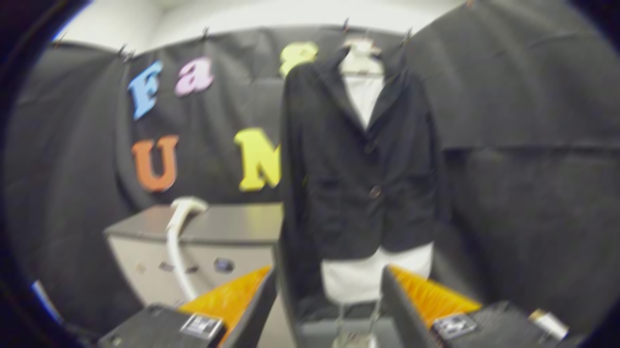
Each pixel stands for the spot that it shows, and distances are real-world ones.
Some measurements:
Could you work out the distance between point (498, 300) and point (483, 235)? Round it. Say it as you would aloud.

Fourteen inches

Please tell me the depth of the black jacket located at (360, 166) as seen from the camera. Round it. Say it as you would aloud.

Twenty-one inches

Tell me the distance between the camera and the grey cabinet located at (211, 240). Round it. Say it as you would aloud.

Seventeen inches

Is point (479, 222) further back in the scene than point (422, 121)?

Yes

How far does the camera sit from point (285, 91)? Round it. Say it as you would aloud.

Twenty-two inches

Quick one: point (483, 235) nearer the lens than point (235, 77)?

Yes

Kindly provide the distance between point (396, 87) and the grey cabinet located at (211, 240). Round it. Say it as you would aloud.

Twenty-five inches

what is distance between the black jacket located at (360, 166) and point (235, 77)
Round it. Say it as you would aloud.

Thirty-two inches

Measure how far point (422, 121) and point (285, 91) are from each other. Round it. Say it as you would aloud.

Fifteen inches

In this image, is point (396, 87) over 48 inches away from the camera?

No

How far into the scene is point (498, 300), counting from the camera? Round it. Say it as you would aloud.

Nineteen inches

